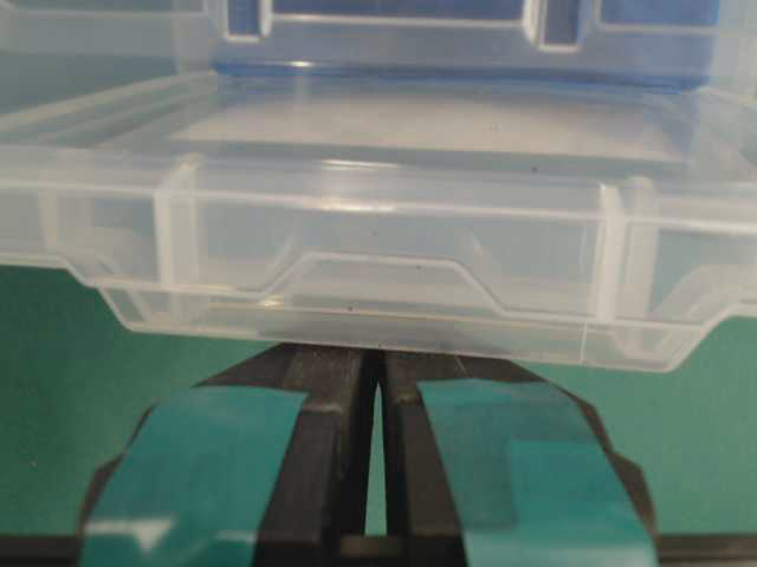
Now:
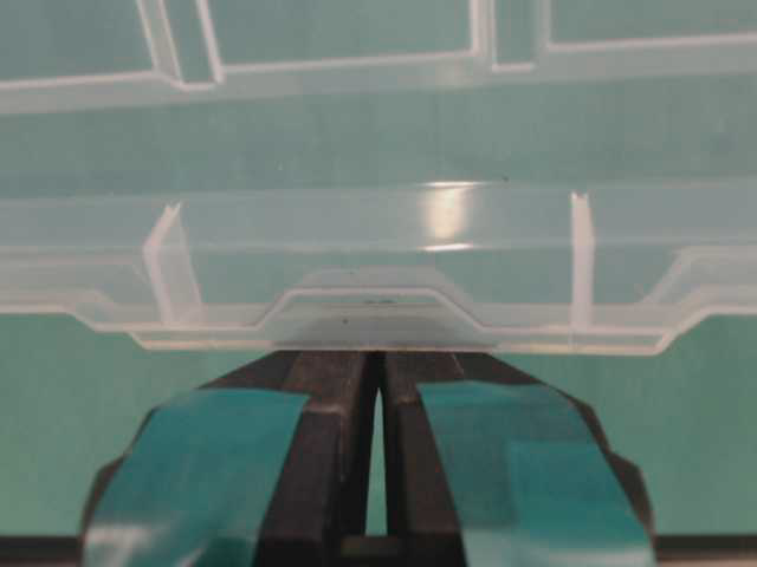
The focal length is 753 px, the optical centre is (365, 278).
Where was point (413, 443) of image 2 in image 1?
on the gripper
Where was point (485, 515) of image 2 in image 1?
on the gripper
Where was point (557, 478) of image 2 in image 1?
on the gripper
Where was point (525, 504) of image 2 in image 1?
on the gripper
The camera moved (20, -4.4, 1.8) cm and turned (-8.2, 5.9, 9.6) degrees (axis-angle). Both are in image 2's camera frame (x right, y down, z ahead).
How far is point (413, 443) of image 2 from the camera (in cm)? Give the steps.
Match in image 1: it moves with the camera, so can't triangulate
Depth by eye ~ 8.0 cm
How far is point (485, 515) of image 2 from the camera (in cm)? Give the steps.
Match in image 1: it moves with the camera, so can't triangulate
Depth by eye ~ 6.8 cm
